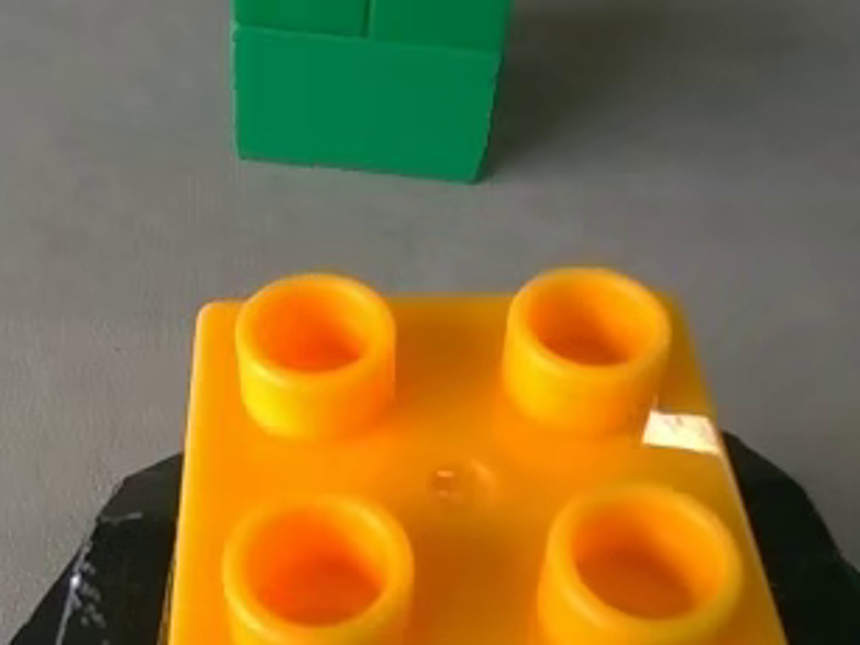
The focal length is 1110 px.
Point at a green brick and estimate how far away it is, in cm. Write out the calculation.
Position in the image: (348, 102)
Endpoints: (235, 90), (489, 117)
Span in pixels = sqrt((489 - 235)^2 + (117 - 90)^2) = 255 px
Physical span: about 3.1 cm
Distance from the camera = focal length * physical span / span in pixels = 1110 * 3.1 / 255 = 13.5 cm
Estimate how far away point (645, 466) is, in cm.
7.0
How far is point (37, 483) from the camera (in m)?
0.107
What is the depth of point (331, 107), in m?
0.137
